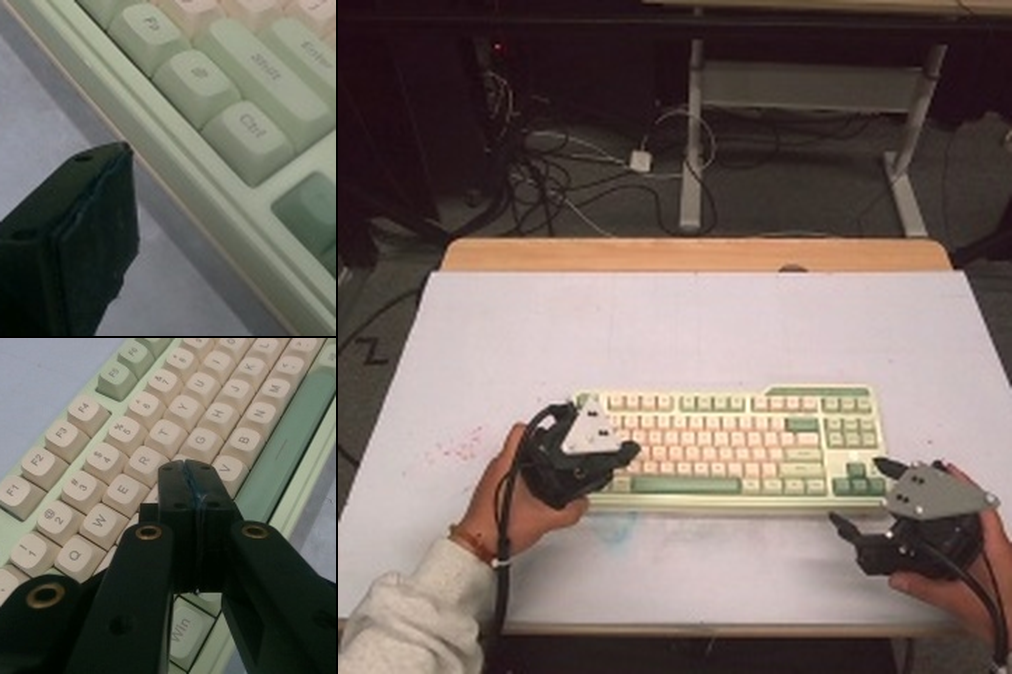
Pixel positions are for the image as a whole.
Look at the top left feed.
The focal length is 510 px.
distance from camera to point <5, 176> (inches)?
6.3 in.

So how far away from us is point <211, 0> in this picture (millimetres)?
167 mm.

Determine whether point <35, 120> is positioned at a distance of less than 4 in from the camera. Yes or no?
No.

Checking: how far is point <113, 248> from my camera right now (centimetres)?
9.0 cm.

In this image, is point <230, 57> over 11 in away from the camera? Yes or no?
No.

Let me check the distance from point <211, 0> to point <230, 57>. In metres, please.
0.024 m.

